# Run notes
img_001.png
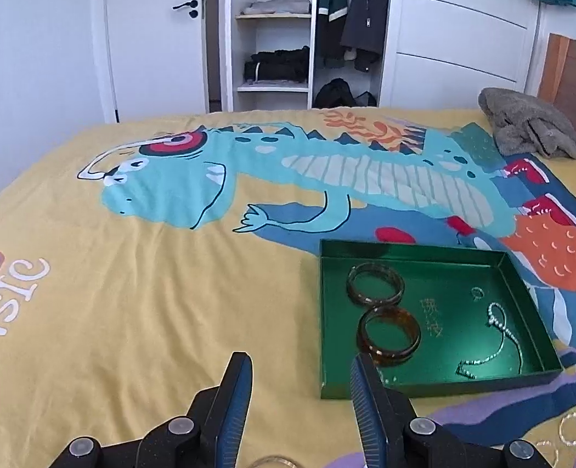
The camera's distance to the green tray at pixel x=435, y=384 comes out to 0.29 m.
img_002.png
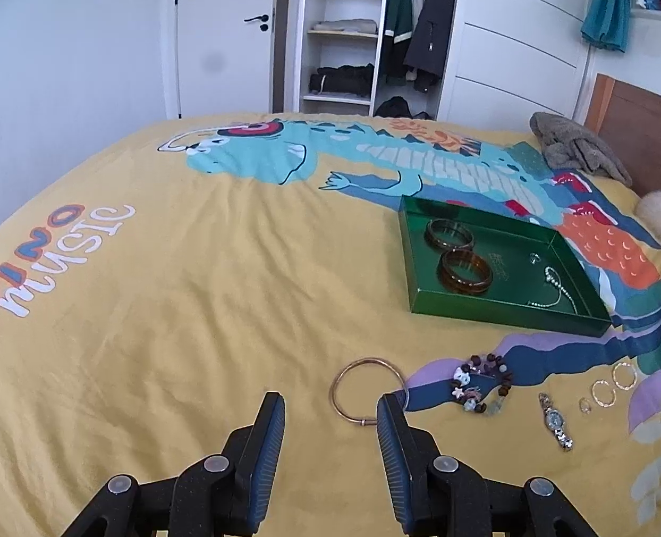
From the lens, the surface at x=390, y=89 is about 1.63 m away.
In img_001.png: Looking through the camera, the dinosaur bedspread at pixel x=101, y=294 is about 0.42 m away.
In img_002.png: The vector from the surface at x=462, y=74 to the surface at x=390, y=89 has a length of 0.45 m.
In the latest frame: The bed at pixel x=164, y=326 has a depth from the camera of 0.30 m.
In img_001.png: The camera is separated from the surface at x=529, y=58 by 1.16 m.
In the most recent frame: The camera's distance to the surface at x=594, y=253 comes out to 0.48 m.
